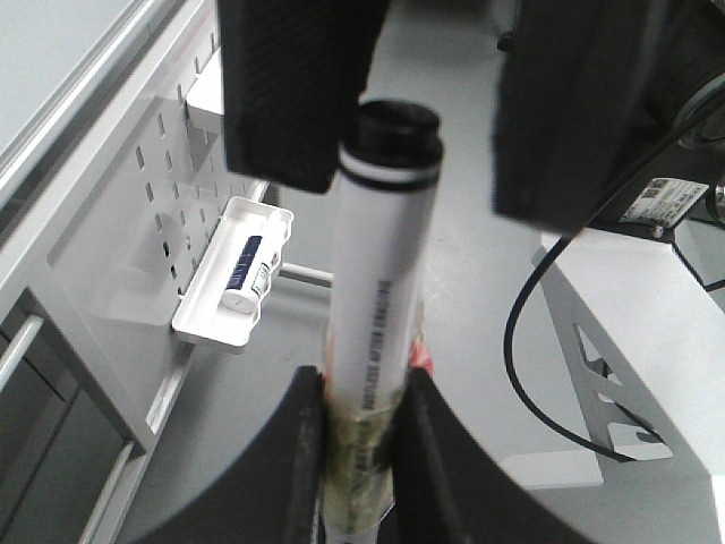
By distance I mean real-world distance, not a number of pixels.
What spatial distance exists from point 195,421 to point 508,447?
59.9 cm

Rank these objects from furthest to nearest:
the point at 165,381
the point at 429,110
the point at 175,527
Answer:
the point at 165,381 → the point at 429,110 → the point at 175,527

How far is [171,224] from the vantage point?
54.9cm

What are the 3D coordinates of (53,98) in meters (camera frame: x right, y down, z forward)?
(-0.170, -0.083, 0.310)

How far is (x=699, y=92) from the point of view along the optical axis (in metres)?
0.307

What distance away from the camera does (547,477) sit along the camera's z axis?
0.612 metres

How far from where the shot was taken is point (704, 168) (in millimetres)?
371

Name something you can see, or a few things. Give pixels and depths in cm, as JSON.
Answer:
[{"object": "small white wall tray", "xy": [232, 278], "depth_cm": 65.3}]

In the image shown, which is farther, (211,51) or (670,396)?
(211,51)

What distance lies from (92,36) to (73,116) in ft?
0.162

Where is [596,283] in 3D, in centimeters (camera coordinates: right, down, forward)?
(17.0, 2.5, 40.9)

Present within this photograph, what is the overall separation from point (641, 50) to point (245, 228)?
2.214ft

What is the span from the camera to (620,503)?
19.27 inches

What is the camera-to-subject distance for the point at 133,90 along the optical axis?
1.296 feet

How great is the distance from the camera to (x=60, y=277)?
364 mm

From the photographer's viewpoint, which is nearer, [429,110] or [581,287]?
[429,110]

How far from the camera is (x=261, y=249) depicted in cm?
67.7

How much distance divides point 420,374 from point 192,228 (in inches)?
21.31
